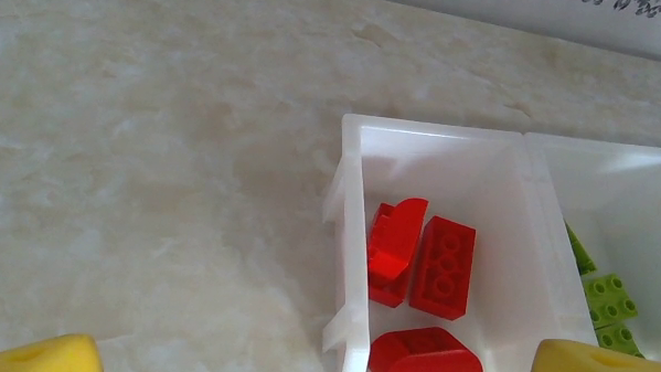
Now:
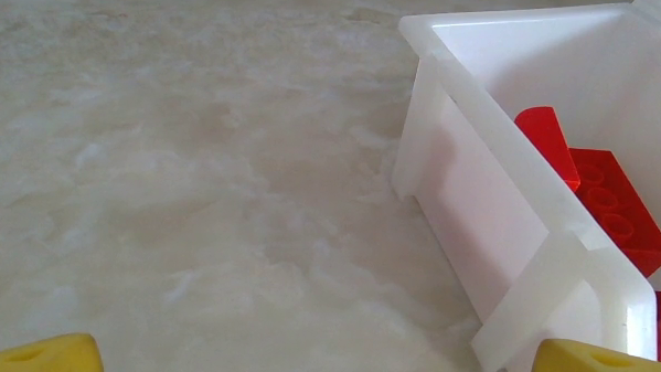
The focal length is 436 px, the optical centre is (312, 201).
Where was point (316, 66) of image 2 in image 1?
[310, 83]
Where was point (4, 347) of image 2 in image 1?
[56, 259]
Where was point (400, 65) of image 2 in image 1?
[377, 97]
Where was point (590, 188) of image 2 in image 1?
[444, 254]
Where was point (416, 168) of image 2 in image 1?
[335, 208]
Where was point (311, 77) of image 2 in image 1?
[303, 94]
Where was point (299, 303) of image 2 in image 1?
[232, 277]
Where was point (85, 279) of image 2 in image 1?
[107, 227]
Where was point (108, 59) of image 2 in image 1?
[151, 35]
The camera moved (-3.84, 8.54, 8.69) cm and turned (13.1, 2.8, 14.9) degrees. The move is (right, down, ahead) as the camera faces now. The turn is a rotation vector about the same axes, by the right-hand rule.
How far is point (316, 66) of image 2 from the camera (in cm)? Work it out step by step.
Match in image 1: (310, 83)
Lens distortion: small
Without the rotation = (310, 83) rotated by (-13.1, -2.8, -14.9) degrees = (273, 191)
Shift in y = 191 − 66 = 125 px
Pixels from centre = 191 − 201 = -10 px
Depth = (focal length × move down − pixels from centre × move ahead) ÷ shift = (436 × 8.54 − (-10) × 8.69) ÷ 125 = (3723.44 − (-86.9)) ÷ 125 = 3810.34 ÷ 125 = 30.5 cm
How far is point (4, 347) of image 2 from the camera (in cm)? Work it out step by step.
Match in image 1: (56, 259)
Lens distortion: small
Without the rotation = (56, 259) rotated by (-13.1, -2.8, -14.9) degrees = (45, 444)
Shift in y = 444 − 347 = 97 px
Pixels from centre = 444 − 201 = 243 px
Depth = (focal length × move down − pixels from centre × move ahead) ÷ shift = (436 × 8.54 − 243 × 8.69) ÷ 97 = (3723.44 − 2111.67) ÷ 97 = 1611.77 ÷ 97 = 16.6 cm
